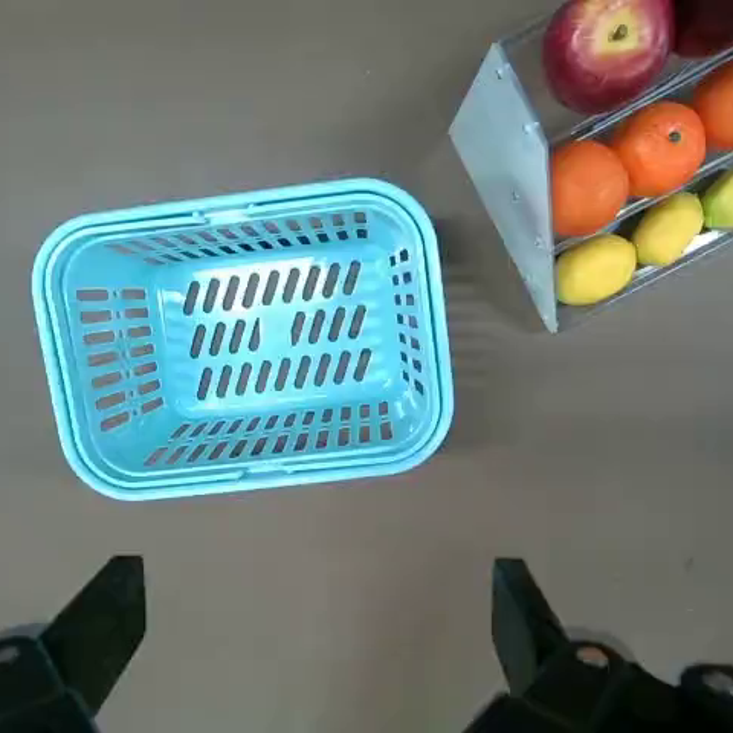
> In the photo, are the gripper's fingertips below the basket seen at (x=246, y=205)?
yes
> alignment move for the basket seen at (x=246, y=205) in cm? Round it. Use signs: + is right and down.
[-8, -14]
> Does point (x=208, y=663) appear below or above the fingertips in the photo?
below
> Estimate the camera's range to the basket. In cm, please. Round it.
45
